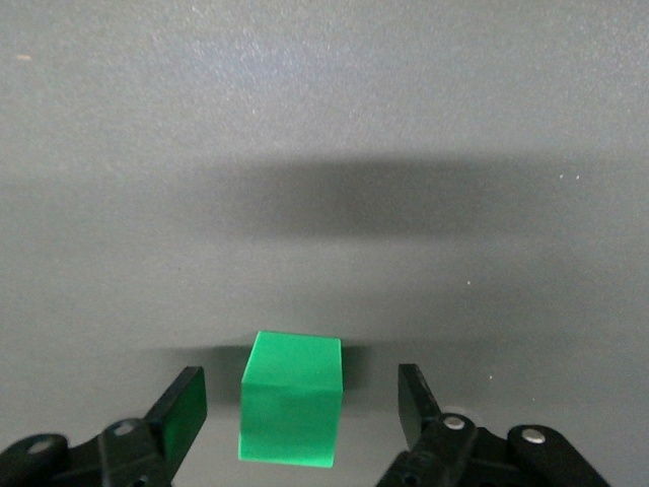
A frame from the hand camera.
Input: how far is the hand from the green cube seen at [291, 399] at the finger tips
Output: 3.4 cm
